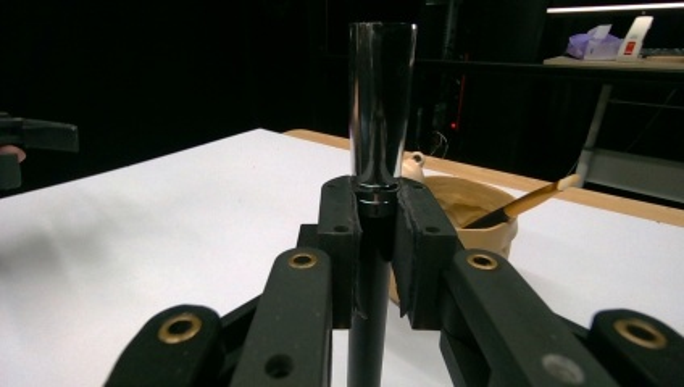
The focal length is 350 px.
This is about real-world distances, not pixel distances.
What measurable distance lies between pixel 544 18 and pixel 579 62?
41.7cm

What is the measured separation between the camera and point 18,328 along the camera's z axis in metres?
0.237

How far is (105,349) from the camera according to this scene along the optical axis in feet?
0.714

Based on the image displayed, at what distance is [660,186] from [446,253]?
1.750m

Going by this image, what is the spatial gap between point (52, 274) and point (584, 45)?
53.16 inches

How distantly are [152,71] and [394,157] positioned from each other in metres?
1.232

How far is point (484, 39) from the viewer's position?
1711 millimetres

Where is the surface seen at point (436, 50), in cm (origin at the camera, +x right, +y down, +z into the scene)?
(51.3, -76.9, 188.4)

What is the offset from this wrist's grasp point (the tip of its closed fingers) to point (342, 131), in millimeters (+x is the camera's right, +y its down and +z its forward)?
(-1, -297, 1536)

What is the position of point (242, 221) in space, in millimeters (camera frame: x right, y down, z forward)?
(-101, 29, 359)

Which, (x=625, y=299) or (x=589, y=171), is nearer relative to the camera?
(x=625, y=299)

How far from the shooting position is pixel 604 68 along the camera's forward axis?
34.89 inches

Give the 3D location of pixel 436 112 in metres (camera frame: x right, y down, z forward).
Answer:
(0.532, -0.454, 1.959)

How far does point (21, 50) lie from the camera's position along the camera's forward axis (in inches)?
32.94

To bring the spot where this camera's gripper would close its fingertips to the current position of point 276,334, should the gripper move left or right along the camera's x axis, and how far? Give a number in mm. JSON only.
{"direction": "left", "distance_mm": 18}

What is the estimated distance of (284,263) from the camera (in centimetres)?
6.8

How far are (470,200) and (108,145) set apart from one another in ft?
3.732

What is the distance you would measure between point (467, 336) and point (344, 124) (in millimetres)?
1609

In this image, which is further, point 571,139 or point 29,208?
point 571,139

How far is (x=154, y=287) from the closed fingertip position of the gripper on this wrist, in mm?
230

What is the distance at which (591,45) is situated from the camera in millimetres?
1036

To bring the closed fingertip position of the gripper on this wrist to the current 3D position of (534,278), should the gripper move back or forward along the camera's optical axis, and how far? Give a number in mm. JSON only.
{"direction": "forward", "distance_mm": 152}

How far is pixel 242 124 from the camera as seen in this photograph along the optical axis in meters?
1.448

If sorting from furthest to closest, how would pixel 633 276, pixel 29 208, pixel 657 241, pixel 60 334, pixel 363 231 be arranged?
pixel 29 208 → pixel 657 241 → pixel 633 276 → pixel 60 334 → pixel 363 231

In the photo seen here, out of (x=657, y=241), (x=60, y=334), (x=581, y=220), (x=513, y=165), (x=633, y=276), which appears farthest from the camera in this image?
(x=513, y=165)

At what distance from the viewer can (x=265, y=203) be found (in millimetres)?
396

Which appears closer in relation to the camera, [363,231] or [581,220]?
[363,231]
